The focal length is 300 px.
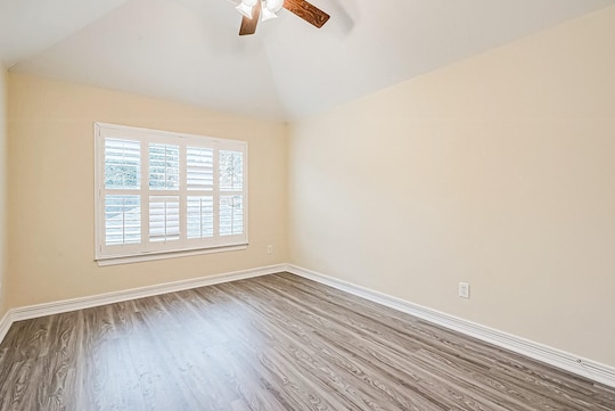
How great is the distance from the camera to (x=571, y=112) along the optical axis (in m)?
2.07

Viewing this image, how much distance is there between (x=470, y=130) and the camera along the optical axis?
8.57 feet

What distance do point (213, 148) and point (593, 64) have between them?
389cm

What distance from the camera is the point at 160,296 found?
11.9 feet

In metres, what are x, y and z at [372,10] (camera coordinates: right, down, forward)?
(0.57, -1.70, 2.57)

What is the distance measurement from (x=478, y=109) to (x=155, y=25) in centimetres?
315

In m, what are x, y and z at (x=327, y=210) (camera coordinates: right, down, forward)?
(0.28, 0.06, 4.13)

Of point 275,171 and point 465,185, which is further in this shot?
point 275,171

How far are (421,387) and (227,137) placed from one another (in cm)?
368

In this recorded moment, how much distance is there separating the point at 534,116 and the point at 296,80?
2.58 meters

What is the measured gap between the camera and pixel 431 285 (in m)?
2.93

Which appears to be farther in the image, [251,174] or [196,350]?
[251,174]

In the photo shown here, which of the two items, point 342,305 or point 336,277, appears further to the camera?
point 336,277

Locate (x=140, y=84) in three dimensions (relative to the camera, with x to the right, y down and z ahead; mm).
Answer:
(-1910, -1386, 3420)

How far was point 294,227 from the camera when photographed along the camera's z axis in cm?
474

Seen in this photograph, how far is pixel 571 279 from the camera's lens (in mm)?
2105

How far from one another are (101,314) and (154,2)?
3.08m

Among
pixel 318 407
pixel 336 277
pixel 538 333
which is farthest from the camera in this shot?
pixel 336 277

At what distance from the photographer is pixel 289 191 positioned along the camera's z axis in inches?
189

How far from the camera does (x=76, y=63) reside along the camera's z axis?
2.99 metres

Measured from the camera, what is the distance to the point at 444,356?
7.47 feet

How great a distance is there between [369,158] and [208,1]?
2.28 m

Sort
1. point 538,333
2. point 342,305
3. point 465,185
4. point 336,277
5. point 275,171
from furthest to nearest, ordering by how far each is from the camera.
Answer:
point 275,171
point 336,277
point 342,305
point 465,185
point 538,333
